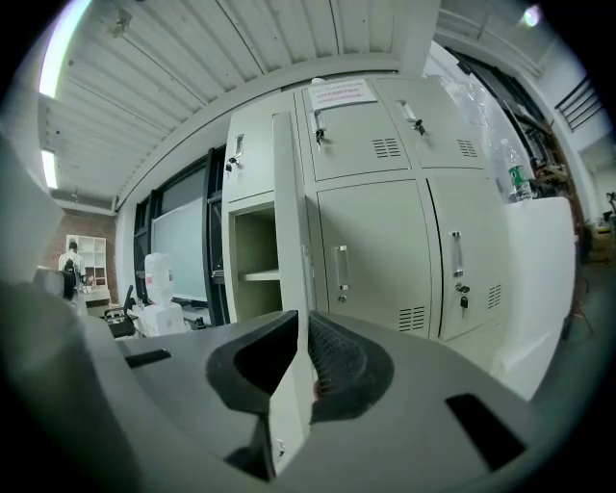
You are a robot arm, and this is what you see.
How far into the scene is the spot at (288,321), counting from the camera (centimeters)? 10 centimeters.
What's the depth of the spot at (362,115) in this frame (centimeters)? The spot at (362,115) sits about 34 centimeters away.
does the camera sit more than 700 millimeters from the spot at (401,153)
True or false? false
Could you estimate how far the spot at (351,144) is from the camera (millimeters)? 348 millimeters or so.
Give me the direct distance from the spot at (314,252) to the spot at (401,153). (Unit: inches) Around 14 inches.
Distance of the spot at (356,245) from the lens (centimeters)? Estimated at 33 centimeters.
